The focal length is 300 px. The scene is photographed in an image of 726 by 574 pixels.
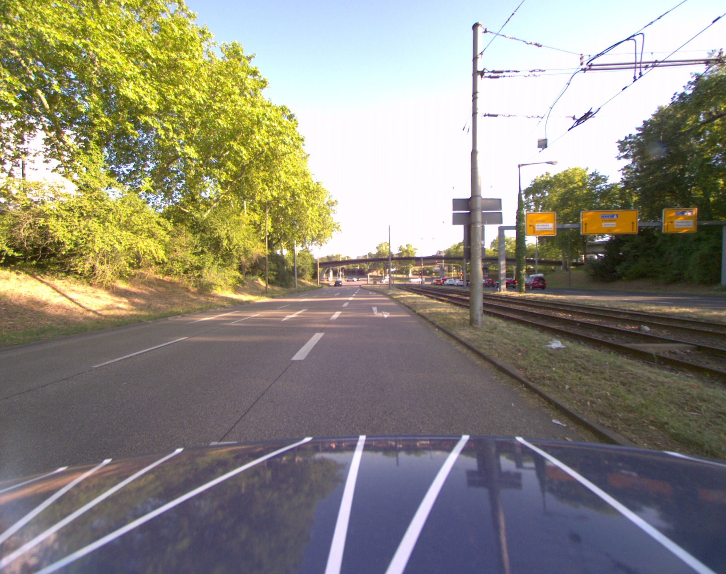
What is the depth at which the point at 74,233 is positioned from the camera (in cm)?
1390

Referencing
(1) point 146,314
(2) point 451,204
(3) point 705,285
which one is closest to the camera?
(2) point 451,204

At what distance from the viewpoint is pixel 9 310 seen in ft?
36.2

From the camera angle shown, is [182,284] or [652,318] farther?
[182,284]

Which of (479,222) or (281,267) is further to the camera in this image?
(281,267)

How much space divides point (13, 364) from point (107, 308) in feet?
27.3

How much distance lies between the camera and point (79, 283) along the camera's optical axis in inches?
612

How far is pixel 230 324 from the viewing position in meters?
12.5

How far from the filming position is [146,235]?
1649cm

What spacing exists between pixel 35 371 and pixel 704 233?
46577mm

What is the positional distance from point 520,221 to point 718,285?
1919 centimetres

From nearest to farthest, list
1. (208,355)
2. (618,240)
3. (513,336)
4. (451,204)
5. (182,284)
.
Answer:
(208,355) < (513,336) < (451,204) < (182,284) < (618,240)

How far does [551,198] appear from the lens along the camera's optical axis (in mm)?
55711

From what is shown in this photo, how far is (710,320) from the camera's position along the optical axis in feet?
32.2

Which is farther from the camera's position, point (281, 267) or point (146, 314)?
point (281, 267)

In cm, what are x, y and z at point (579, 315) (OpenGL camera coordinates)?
(857, -112, -1210)

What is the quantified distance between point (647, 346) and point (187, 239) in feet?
93.0

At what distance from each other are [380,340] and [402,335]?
0.88m

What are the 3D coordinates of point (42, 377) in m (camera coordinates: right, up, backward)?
(-6.07, -1.71, -5.79)

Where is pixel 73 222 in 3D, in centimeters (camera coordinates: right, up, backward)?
(-1278, 282, -1340)

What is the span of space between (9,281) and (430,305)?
18523mm

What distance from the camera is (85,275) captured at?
15763 mm

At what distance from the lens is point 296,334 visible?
31.5 ft
